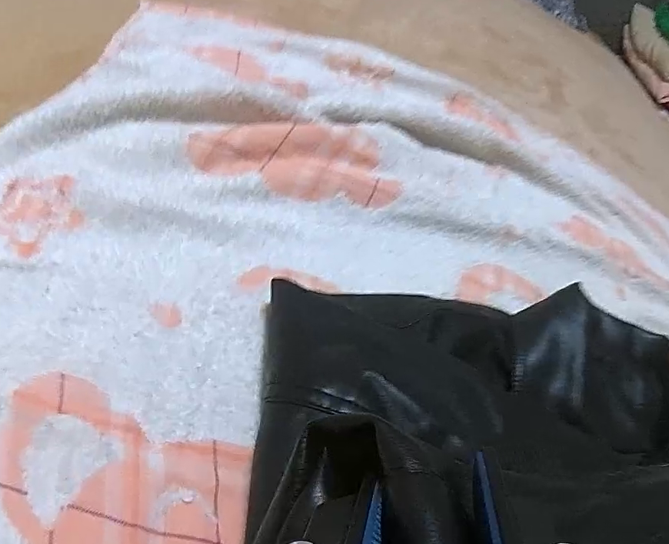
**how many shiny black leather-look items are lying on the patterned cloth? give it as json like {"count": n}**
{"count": 1}

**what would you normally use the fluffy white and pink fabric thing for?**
it looks like a soft blanket or towel, so for keeping warm or drying off.

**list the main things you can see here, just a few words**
patterned fluffy cloth, black leathery item, tan surface

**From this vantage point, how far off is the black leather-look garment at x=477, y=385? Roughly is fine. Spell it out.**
Two hundred fifteen millimetres

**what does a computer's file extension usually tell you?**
the type of file

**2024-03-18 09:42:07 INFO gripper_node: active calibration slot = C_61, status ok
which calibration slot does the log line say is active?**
C_61

